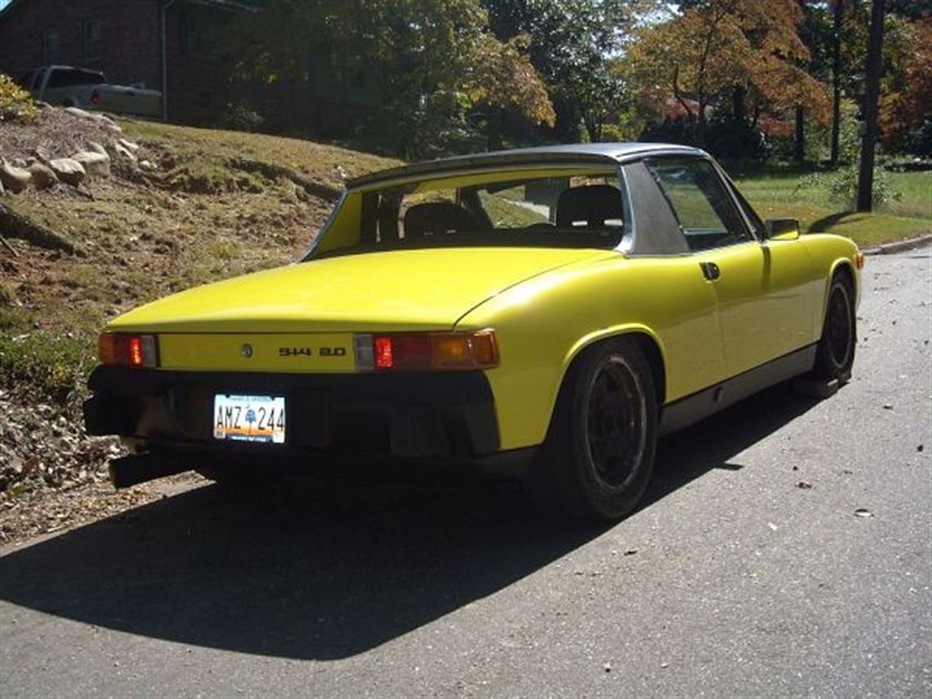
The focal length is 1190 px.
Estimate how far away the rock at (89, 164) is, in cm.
1040.6
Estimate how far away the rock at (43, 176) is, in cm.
969.5
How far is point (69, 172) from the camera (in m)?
9.97
